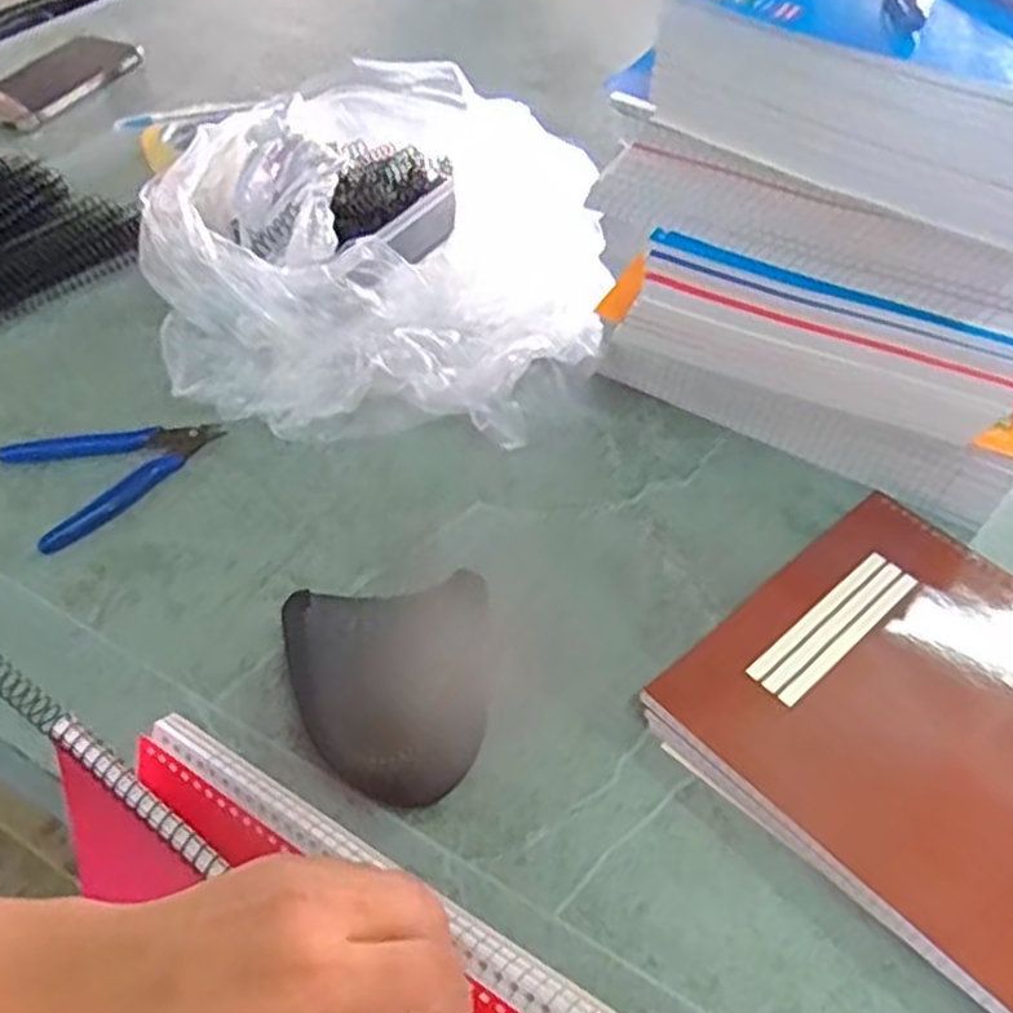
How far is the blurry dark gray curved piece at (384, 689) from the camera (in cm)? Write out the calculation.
Edge pixels: (402, 593), (402, 810)
Physical size ≈ 10.0 cm
Apparent size = 810 - 593 = 217 px
Focal length ≈ 910 px
Depth = focal length * physical size / apparent size = 910 * 10.0 / 217 = 41.9 cm
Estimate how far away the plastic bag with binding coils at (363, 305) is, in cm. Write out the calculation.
Edge pixels: (137, 244), (605, 244)
Physical size ≈ 31.9 cm
Apparent size = 605 - 137 = 468 px
Depth = focal length * physical size / apparent size = 910 * 31.9 / 468 = 62.0 cm
